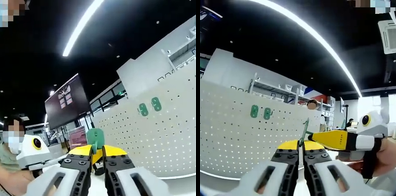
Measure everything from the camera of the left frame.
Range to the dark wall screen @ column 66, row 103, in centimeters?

80.0 cm

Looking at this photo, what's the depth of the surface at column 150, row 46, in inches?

92.7 in

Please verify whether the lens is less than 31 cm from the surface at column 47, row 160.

Yes

